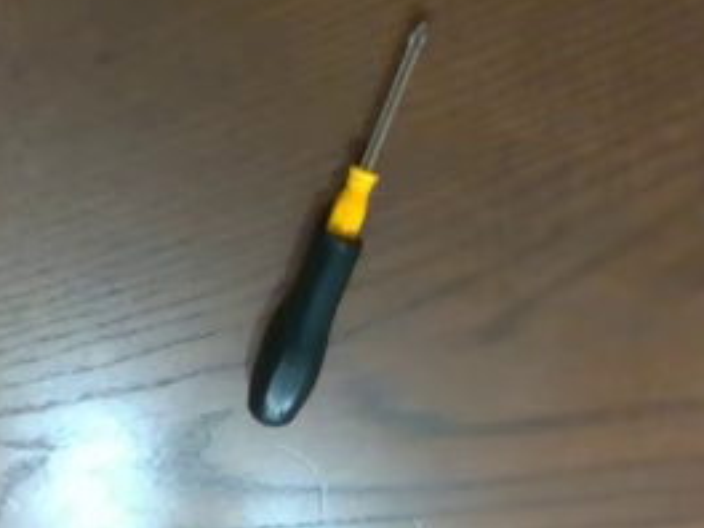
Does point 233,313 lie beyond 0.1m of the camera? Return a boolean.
true

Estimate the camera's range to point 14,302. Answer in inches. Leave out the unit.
12.2

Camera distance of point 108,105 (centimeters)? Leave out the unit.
29.6

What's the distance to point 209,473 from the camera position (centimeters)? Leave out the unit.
33.7

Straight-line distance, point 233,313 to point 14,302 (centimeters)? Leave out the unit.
8.3

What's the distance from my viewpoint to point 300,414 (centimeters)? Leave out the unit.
33.5

